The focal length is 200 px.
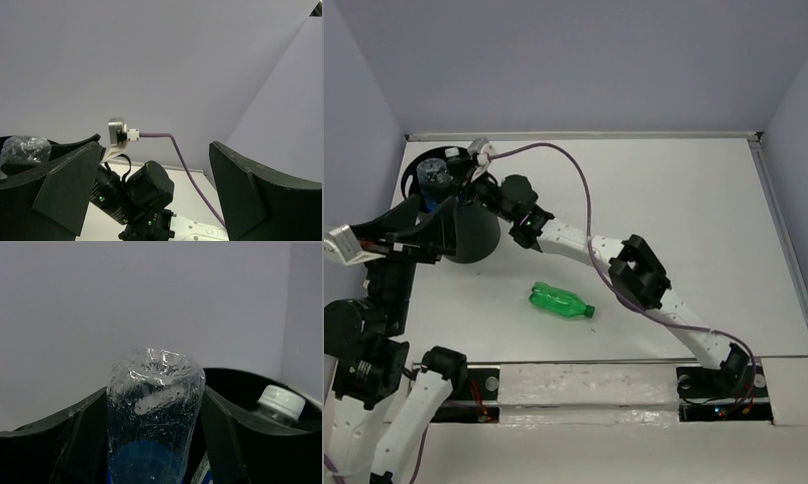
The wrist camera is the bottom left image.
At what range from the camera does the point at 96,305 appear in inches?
13.72

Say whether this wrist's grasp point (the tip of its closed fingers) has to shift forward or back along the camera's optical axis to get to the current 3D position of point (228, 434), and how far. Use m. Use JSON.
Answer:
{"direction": "back", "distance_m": 0.063}

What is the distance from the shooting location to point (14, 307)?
310 millimetres

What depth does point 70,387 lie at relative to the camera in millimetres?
387

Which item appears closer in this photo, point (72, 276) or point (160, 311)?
point (72, 276)

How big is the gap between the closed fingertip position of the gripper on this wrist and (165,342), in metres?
0.279

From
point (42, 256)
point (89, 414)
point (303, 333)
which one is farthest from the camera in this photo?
point (303, 333)

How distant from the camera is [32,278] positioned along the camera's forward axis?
0.303m

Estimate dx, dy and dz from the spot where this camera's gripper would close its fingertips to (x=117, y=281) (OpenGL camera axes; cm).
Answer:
(-7.2, 16.6, -19.6)

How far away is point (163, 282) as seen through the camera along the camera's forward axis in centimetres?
37.3

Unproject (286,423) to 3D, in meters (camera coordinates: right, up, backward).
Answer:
(0.098, -0.046, -0.155)

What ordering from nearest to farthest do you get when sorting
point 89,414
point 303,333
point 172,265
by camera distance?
point 89,414 → point 172,265 → point 303,333

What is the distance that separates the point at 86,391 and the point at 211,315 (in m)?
0.308

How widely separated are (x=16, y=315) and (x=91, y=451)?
0.310 meters

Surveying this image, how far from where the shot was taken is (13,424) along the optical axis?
1.237 feet

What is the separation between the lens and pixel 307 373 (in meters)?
0.487

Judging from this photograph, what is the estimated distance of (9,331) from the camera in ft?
1.049

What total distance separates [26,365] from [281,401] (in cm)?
38.5

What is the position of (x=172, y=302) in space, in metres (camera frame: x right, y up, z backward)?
(0.021, 0.124, -0.393)

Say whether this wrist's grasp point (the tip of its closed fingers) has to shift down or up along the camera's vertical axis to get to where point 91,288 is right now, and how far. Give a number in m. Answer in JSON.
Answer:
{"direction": "up", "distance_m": 0.151}

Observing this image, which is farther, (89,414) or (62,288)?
(62,288)

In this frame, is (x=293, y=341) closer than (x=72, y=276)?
No

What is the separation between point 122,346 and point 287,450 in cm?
36.4

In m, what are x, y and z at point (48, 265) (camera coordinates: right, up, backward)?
(-0.176, 0.154, -0.305)

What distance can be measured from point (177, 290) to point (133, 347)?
141 millimetres

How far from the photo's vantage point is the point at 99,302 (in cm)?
34.8

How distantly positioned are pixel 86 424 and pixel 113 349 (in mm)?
298
